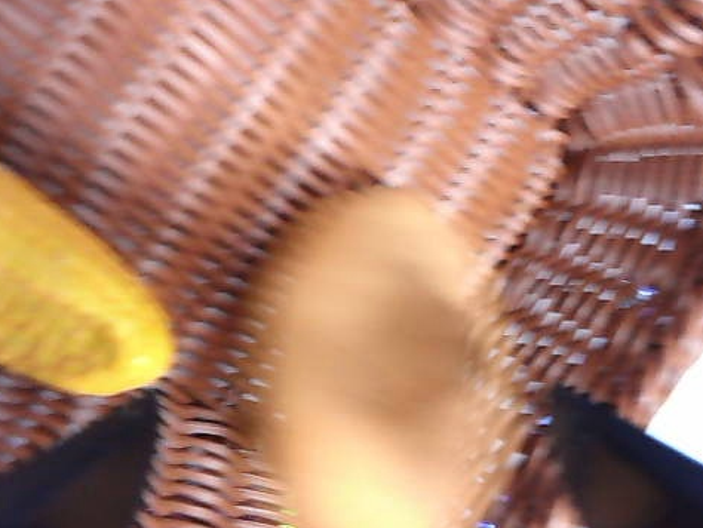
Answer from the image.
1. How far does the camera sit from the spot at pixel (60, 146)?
7.2 in
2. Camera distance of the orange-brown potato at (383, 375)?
7.8 in
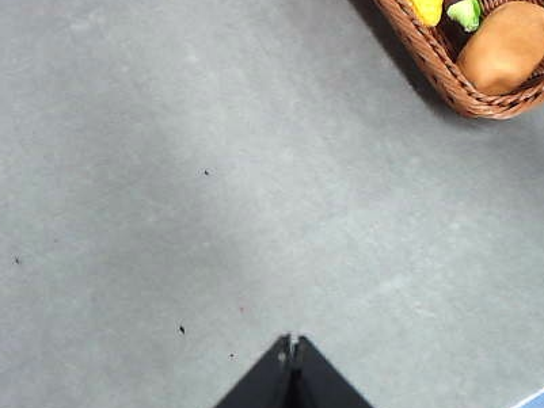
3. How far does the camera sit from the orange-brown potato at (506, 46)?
18.3 in
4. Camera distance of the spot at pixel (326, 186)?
18.6 in
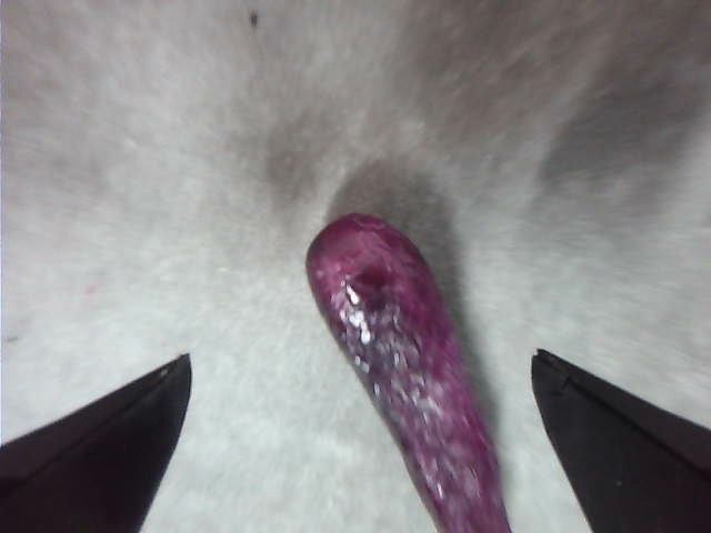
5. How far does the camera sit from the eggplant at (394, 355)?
6.4 in
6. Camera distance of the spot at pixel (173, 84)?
6.7 in
